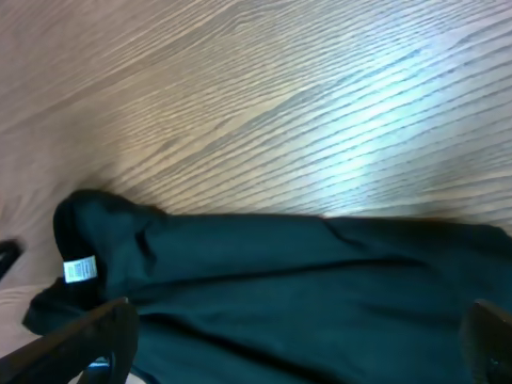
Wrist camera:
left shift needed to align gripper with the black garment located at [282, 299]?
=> Yes.
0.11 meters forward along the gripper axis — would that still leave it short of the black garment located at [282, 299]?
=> Yes.
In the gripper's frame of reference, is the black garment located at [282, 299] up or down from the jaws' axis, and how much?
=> 0.184 meters down.
